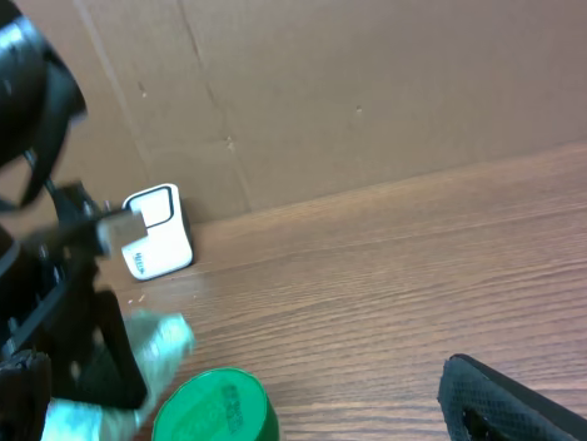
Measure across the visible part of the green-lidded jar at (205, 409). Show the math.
Physical size ≈ 6.6 cm
Opposite edges: (160, 409), (273, 409)
Apparent size = 273 - 160 = 113 px
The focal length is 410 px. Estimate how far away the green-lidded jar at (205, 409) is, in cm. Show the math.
Distance = focal length * physical size / apparent size = 410 * 6.6 / 113 = 23.9 cm
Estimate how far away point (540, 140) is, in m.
0.542
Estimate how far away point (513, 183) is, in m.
0.493
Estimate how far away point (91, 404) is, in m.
0.215
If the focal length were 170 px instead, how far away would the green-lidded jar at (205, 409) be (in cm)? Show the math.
Distance = focal length * physical size / apparent size = 170 * 6.6 / 113 = 9.9 cm
